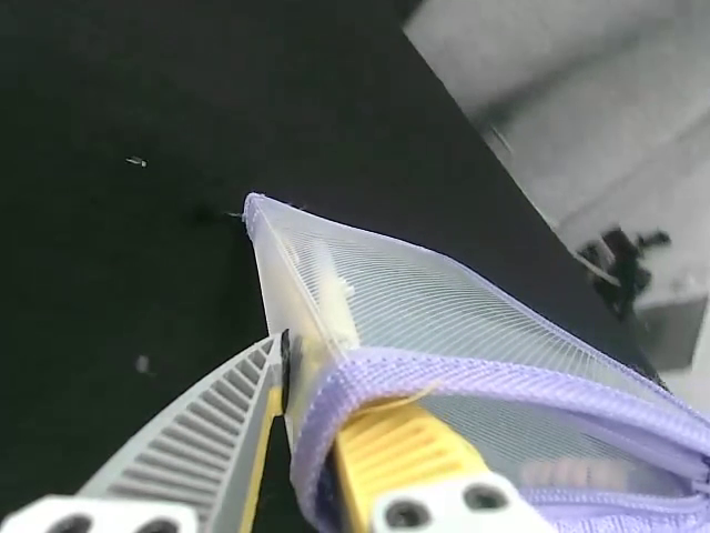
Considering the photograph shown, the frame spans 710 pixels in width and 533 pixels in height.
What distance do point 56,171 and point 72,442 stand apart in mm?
133

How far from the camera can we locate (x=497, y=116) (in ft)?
2.24

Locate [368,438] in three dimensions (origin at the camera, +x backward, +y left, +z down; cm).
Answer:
(-9.7, -0.5, 3.4)

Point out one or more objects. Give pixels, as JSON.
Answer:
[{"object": "pouch", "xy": [444, 322]}]

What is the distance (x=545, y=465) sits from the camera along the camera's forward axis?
14.7cm

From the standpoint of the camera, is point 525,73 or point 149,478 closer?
point 149,478

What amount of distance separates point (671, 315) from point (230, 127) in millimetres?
1673

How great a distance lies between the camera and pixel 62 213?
254 mm

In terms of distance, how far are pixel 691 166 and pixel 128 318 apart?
0.65 meters

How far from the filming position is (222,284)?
28.4cm

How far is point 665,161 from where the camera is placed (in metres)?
0.59

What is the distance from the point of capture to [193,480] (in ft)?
0.28

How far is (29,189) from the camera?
0.820 feet

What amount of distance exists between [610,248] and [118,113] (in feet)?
6.68

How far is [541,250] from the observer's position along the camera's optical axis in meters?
0.43

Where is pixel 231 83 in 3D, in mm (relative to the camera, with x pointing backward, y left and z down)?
(-329, 73, -114)

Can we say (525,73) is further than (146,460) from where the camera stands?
Yes

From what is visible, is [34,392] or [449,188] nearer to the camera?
[34,392]
